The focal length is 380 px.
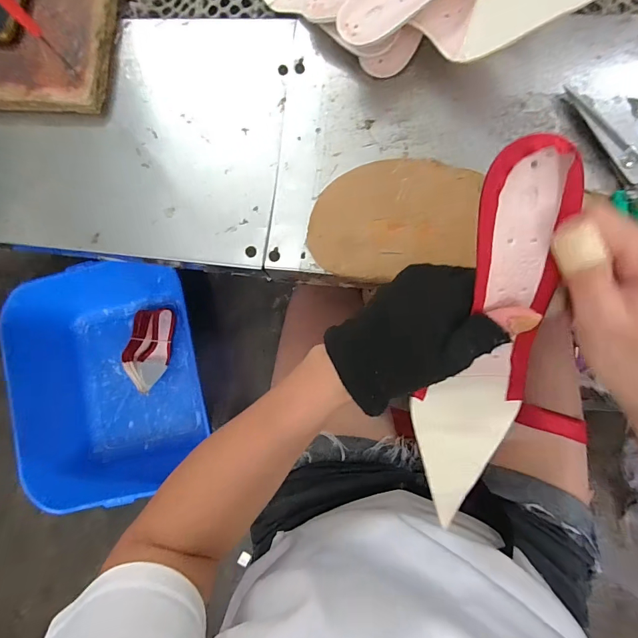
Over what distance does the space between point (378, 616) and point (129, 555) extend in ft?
0.543

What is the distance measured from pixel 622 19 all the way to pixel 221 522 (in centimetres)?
49.7

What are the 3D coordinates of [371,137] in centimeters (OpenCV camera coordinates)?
(4.6, -15.9, 33.3)

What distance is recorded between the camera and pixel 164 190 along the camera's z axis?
1.203 feet

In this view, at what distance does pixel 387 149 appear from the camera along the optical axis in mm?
329

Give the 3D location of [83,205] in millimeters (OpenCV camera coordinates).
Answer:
(-231, -111, 371)

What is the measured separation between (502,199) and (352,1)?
223 mm

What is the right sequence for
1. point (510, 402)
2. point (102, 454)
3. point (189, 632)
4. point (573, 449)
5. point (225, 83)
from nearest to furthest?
point (189, 632)
point (510, 402)
point (225, 83)
point (573, 449)
point (102, 454)

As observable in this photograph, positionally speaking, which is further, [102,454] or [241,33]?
[102,454]

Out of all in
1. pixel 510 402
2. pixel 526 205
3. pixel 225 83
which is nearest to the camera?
pixel 526 205

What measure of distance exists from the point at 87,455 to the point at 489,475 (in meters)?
1.094

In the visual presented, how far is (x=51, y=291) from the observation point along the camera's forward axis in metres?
1.046

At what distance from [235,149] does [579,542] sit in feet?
1.713

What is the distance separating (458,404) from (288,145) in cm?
26.4

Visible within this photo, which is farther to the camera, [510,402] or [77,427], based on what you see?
[77,427]

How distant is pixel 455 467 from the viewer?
0.256 meters

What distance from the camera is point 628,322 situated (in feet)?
0.606

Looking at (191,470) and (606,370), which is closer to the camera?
(606,370)

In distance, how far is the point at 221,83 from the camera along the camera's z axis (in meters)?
0.360

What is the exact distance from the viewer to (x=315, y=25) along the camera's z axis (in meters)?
0.332

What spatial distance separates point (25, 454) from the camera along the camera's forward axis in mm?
984

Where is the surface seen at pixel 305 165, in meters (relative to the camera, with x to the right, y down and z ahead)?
(-0.012, -0.139, 0.342)

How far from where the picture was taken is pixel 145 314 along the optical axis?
105.8 centimetres
